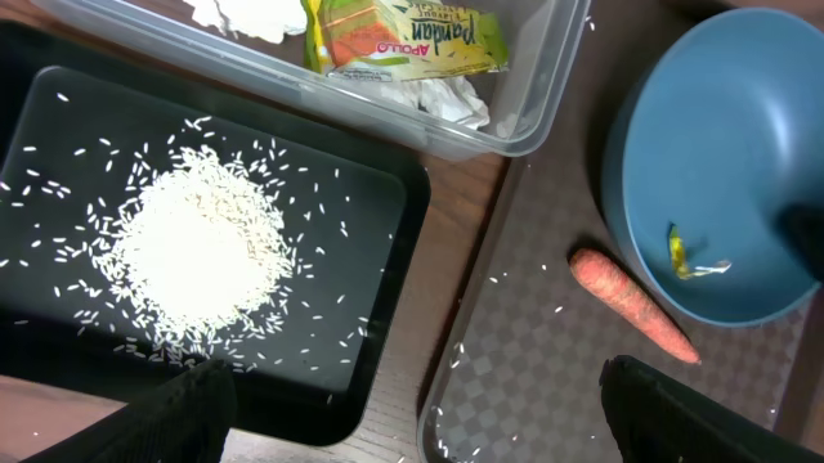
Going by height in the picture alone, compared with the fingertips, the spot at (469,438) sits lower.
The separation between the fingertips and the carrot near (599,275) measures 23.4cm.
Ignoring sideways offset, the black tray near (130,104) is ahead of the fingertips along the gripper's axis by 20.7cm.
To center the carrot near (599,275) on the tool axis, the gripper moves 12.8cm to the right and 8.3cm down.
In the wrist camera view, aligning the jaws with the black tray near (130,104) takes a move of 18.5cm to the left and 2.8cm up.
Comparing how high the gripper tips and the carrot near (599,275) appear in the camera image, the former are lower.
